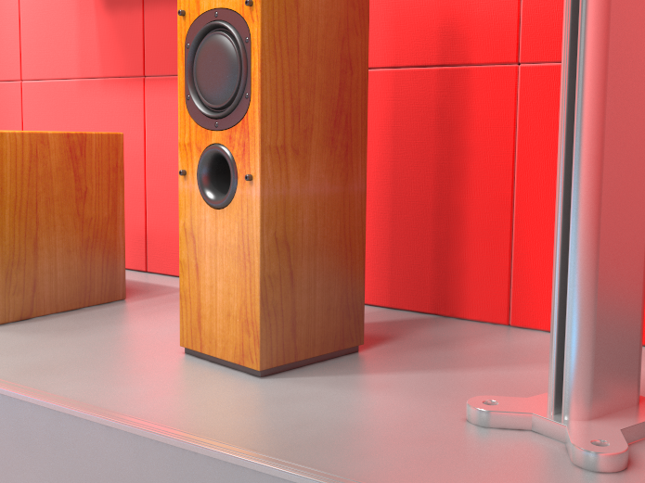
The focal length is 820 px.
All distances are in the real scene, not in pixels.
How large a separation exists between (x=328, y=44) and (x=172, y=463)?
0.66 metres

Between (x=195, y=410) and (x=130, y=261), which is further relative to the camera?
(x=130, y=261)

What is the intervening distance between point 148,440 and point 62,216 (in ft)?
2.51

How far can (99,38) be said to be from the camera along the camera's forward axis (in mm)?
2169

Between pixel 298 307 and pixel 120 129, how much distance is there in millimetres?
1082

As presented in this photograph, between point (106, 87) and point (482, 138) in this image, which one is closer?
point (482, 138)

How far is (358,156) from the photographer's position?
1.34 meters

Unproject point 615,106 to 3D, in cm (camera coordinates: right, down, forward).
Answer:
(35, -16, 95)

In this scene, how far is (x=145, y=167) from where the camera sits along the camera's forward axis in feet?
6.96

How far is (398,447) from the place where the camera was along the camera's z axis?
0.97 m

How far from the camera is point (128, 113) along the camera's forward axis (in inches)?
84.0

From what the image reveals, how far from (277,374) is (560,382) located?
442mm

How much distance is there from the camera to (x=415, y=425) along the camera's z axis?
1.04 metres

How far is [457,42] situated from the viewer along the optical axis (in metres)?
1.58

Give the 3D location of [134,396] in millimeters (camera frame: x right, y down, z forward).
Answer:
(-259, 213, 1154)

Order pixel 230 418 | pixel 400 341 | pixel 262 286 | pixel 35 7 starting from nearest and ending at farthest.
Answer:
pixel 230 418 → pixel 262 286 → pixel 400 341 → pixel 35 7

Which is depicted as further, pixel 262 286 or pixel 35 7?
pixel 35 7

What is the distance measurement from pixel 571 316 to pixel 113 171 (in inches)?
43.1

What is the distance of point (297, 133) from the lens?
1.24 metres

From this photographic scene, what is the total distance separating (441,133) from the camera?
162cm

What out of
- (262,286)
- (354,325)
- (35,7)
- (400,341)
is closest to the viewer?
(262,286)

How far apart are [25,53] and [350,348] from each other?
1.50 meters

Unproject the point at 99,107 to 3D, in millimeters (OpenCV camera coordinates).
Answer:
(-586, -355, 2195)
